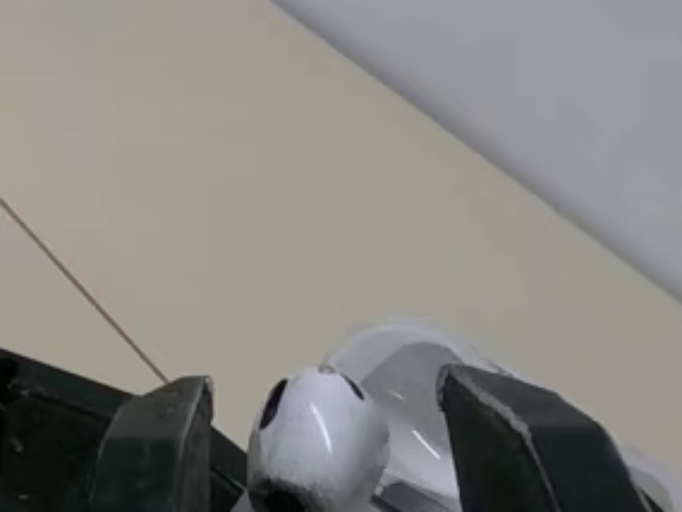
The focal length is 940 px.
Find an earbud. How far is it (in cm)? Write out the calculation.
Location: (321, 436)
Opposite edges: (256, 429), (374, 488)
Apparent size = sqrt((374 - 256)^2 + (488 - 429)^2) = 132 px
Real size: about 1.4 cm
Distance = focal length * real size / apparent size = 940 * 1.4 / 132 = 10.0 cm
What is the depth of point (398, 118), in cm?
69.6
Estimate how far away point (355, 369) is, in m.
0.114
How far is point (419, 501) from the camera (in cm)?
10.9
